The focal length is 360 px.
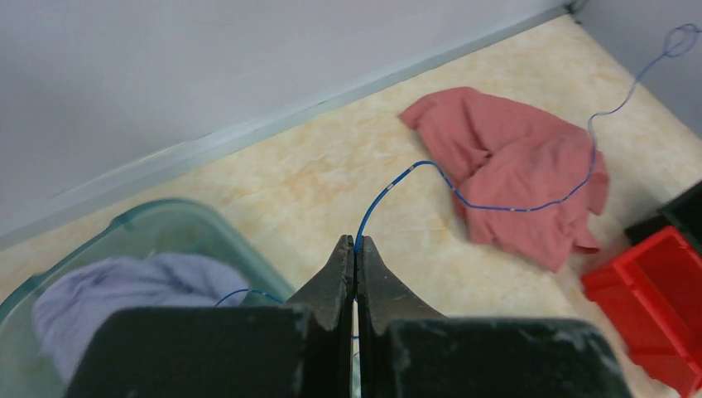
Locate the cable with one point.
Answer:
(513, 210)

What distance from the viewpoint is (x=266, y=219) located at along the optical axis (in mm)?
490

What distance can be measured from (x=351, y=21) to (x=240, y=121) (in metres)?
0.22

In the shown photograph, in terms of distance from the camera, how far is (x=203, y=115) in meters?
0.49

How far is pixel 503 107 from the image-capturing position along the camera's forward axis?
0.62m

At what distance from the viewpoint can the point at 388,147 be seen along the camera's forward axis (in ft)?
1.84

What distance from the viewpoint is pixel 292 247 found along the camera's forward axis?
1.570 ft

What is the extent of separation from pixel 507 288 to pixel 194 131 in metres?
0.49

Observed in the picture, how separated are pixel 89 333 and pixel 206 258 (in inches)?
4.99

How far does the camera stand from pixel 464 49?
67.6 cm

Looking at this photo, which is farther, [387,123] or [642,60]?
[642,60]

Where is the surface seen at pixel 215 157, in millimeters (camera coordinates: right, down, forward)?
(-206, -61, 521)

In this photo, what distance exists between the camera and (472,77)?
2.116 feet

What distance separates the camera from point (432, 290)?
1.565ft

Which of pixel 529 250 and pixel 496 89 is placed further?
pixel 496 89

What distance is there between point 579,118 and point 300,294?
707 mm

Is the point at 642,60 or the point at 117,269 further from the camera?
the point at 642,60

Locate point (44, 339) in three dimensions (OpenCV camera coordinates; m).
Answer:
(-0.309, 0.139, 0.350)
